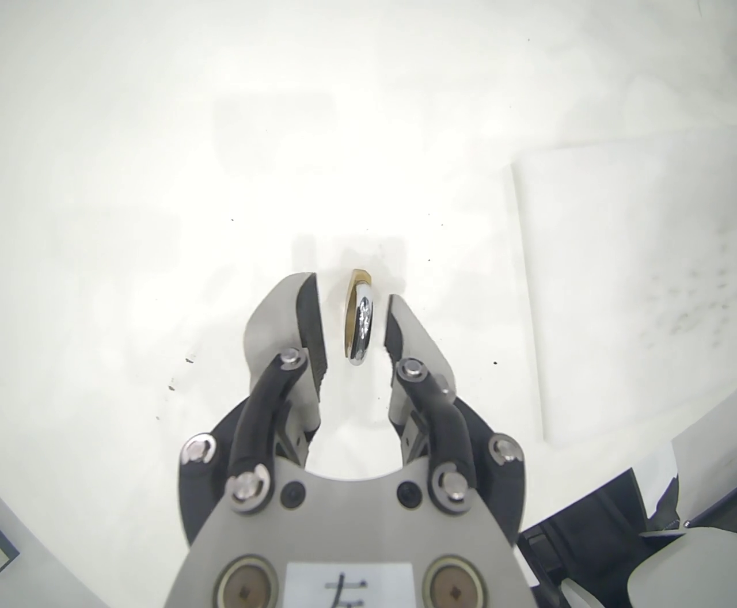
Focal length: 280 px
### How much distance separates the camera from the spot at pixel (x=225, y=429)? A rough figure will do.
77 millimeters.

### what is distance between the pale sheet located at (x=604, y=287) and the spot at pixel (x=225, y=429)
A rough figure will do.
230 millimeters.

### Camera-to-pale sheet located at (x=604, y=287) range? A rough figure will do.
176 millimeters.

### Estimate depth: the spot at pixel (x=94, y=327). A rough figure will do.
167 millimeters.

### i need the depth for the spot at pixel (x=116, y=348)
A rough figure will do.
170 millimeters.

### At what distance from the camera does the spot at pixel (x=63, y=208) appear? A rough figure will do.
152 millimeters.

### Let me know the depth of the spot at pixel (x=131, y=268). A rough figure will do.
161 millimeters.

